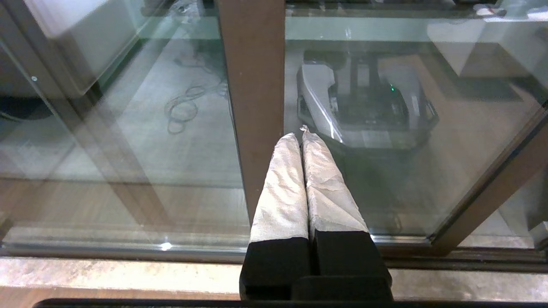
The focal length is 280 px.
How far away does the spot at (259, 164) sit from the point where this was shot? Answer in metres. Roughly 0.361 metres from the viewpoint.
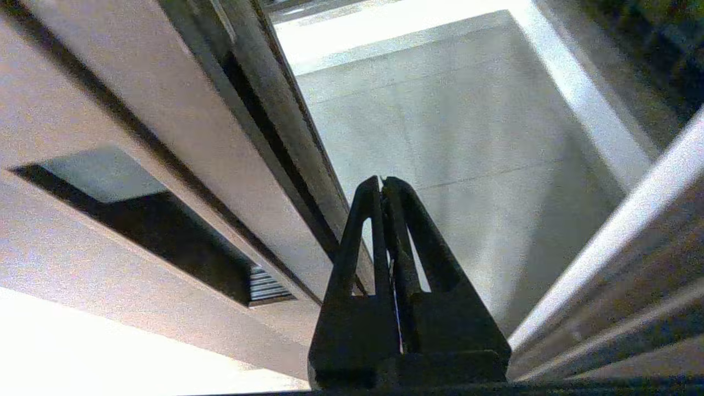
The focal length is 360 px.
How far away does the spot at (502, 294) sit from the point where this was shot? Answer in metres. Roughly 1.048 metres from the viewpoint.
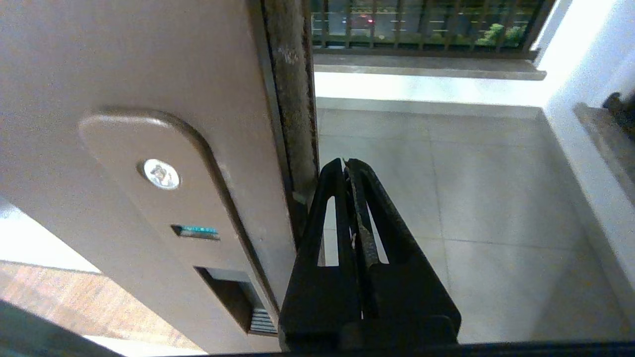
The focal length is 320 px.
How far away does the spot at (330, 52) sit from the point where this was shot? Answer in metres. Roughly 1.775 metres from the viewpoint.
